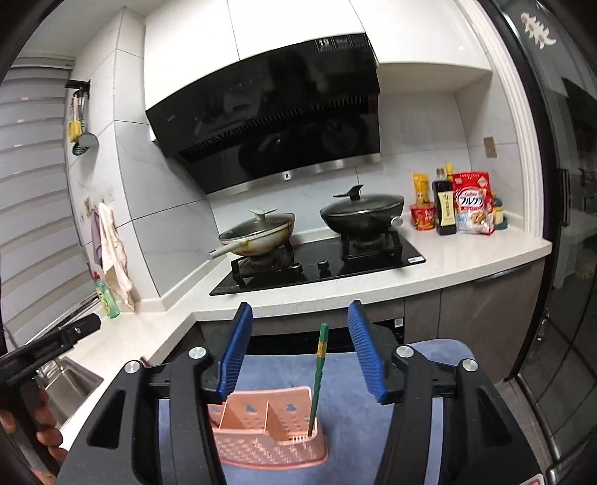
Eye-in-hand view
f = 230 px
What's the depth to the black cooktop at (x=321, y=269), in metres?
The camera sees the black cooktop at (x=321, y=269) at a depth of 0.763 metres.
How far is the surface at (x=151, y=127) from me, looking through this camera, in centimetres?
The surface at (x=151, y=127) is at a depth of 73.7 centimetres.
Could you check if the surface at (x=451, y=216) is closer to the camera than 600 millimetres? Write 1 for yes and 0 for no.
0
